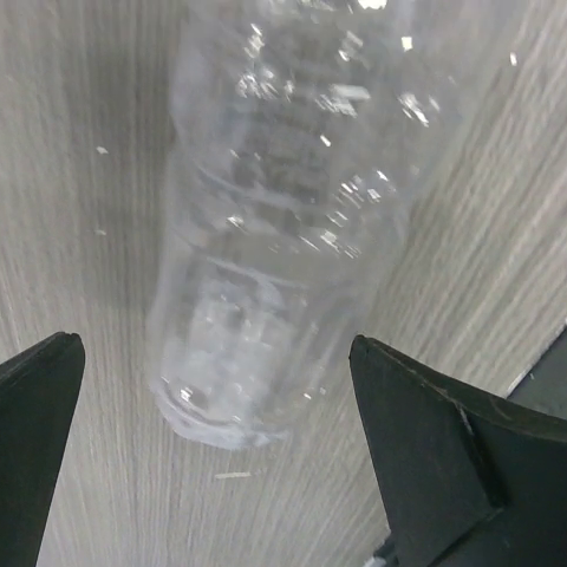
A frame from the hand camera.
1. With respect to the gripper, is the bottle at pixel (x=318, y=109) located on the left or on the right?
right
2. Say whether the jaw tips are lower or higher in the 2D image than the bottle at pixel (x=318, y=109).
lower
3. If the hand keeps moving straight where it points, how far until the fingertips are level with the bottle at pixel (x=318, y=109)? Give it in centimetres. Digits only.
4.5
